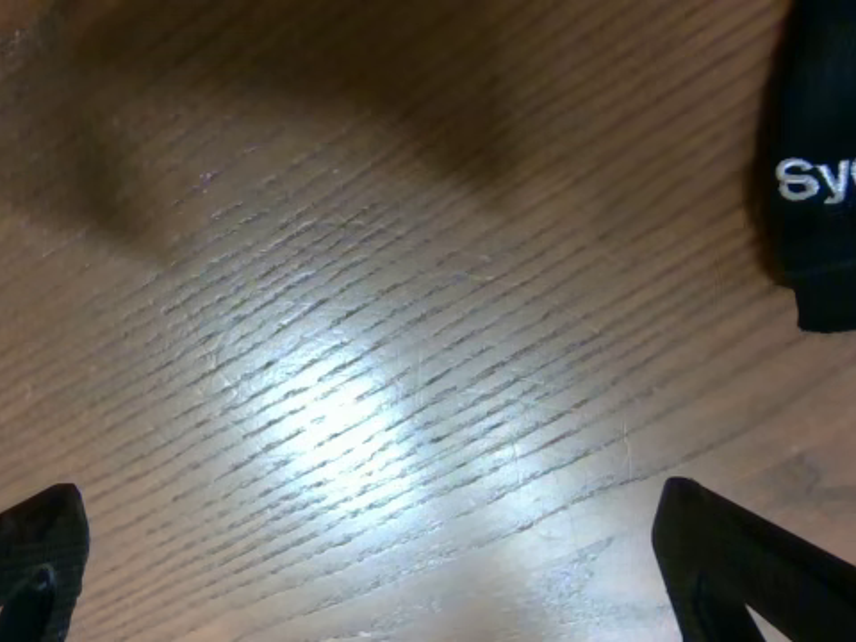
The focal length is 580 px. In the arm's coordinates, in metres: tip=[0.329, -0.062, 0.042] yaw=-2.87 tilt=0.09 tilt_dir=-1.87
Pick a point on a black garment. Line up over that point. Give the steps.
Black garment: at (853, 134)
Spot straight below the gripper: (355, 385)
Offset right in the image ≈ 0.101 m
Offset up in the image ≈ 0.062 m
Image right, in the arm's axes = (cos(yaw), sin(yaw)) = (cos(-2.87), sin(-2.87)) = (-0.963, -0.268)
Image up, in the arm's axes = (-sin(yaw), cos(yaw)) = (0.268, -0.963)
Move = offset right × image right + offset up × image up = 0.101 × (-0.963, -0.268) + 0.062 × (0.268, -0.963) = (-0.081, -0.087) m
Goal = tip + move = (0.329, -0.062) + (-0.081, -0.087) = (0.248, -0.149) m
Distance to move = √((-0.081)² + (-0.087)²) = 0.119 m
Lined up before the move (within 0.02 m)? 0.119 ≥ 0.02, so no
